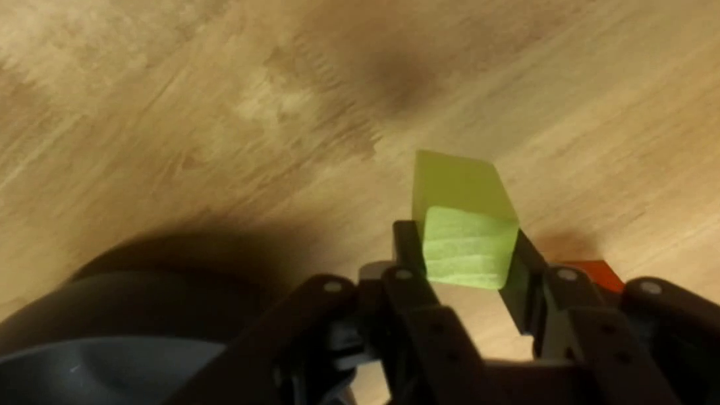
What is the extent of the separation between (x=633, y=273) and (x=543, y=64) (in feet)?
0.484

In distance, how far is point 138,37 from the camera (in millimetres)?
162

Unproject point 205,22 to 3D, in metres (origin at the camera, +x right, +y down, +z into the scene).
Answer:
(-0.052, -0.060, 0.163)

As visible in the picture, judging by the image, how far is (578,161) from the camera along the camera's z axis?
8.61 inches

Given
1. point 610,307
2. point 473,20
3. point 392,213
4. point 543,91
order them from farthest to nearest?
point 392,213 > point 543,91 > point 473,20 > point 610,307

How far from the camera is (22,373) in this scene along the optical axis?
8.62 inches

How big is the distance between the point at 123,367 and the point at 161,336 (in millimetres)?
118

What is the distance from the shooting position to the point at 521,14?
0.578ft

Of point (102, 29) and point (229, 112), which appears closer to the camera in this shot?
point (102, 29)

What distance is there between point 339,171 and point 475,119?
0.061m

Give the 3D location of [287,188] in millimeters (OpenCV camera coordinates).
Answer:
(-30, -6, 204)

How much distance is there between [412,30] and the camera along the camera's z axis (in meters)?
0.174

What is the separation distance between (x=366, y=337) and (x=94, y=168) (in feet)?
0.430

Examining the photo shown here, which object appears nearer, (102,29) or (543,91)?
(102,29)

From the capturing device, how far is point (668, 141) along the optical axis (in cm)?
22.0

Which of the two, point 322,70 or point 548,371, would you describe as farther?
point 322,70

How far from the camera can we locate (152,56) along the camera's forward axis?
16.6cm

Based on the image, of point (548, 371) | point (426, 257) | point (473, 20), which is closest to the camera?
point (548, 371)

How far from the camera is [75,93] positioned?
0.170 meters

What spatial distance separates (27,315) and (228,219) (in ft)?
0.252

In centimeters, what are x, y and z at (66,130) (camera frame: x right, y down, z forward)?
(-10.6, -2.6, 17.7)

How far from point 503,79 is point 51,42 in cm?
16.1

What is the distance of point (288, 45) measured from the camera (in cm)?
17.1
